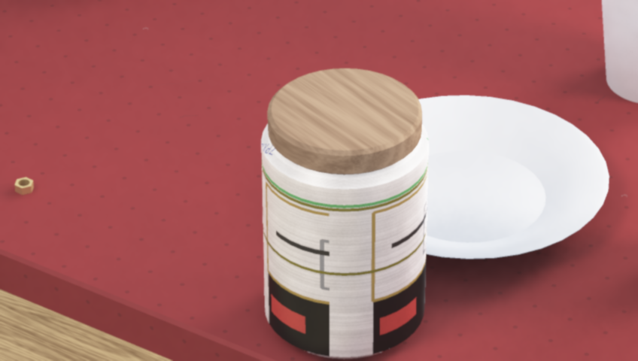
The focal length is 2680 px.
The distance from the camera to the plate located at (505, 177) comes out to 5 ft.
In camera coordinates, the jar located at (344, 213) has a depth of 4 ft.
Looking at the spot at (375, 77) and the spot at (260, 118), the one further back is the spot at (260, 118).
